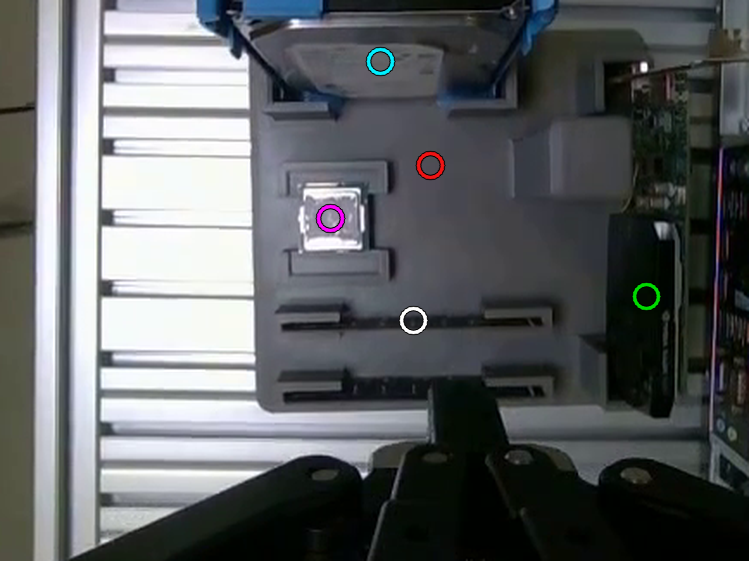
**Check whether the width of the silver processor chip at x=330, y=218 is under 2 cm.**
No

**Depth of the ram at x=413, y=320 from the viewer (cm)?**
Roughly 37.1 cm.

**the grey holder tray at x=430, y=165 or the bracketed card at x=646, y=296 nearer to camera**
That would be the bracketed card.

